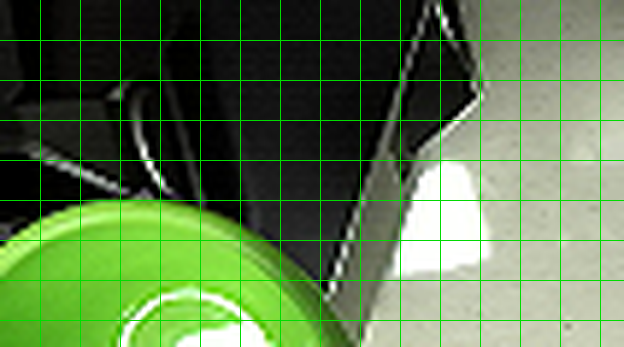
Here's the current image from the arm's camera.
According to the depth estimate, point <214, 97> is 47 cm from the camera.
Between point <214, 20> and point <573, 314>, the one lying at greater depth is point <573, 314>.
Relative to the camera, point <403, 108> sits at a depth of 45 cm.
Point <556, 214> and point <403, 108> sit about 37 cm from each other.
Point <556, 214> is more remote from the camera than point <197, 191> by 26 cm.
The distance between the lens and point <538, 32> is 69 cm.
